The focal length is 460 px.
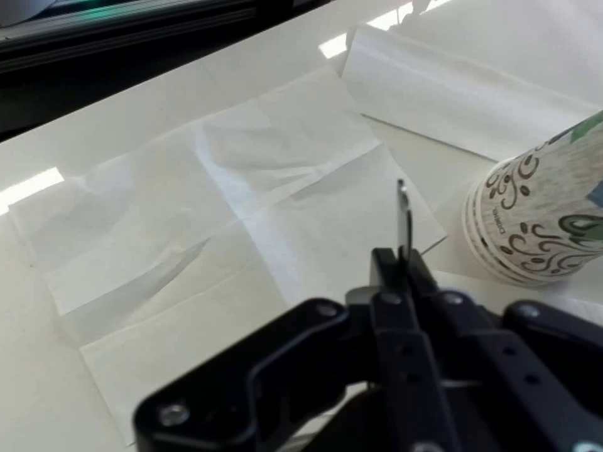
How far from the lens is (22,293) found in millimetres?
264

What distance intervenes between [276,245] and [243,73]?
13.0 cm

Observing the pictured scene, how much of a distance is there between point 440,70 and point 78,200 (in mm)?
278

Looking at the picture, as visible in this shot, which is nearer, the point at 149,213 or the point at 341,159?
the point at 149,213

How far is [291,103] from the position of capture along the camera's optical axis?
329 millimetres

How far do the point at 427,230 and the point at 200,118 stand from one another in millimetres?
173

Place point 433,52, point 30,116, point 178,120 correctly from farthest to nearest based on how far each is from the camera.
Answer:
point 30,116 → point 433,52 → point 178,120

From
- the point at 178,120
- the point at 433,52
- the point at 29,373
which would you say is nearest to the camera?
the point at 29,373

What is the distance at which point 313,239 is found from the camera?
0.299m

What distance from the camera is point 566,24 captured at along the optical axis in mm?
399

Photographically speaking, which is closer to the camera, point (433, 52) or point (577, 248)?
point (577, 248)

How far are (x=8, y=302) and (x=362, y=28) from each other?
307 millimetres

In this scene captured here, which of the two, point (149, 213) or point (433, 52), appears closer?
point (149, 213)

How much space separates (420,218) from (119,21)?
30.6 centimetres

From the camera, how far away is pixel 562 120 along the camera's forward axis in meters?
0.363

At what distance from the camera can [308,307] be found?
0.121 meters

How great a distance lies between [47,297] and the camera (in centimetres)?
26.5

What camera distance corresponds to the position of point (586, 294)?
321 mm

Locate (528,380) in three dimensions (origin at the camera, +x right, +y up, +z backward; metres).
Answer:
(0.043, -0.030, -0.087)

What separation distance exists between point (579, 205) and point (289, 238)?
0.538 ft

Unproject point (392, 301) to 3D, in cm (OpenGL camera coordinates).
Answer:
(2.5, -2.1, -12.6)

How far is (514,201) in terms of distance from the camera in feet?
0.899

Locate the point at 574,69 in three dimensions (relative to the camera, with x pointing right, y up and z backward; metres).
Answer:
(0.230, 0.132, -0.385)
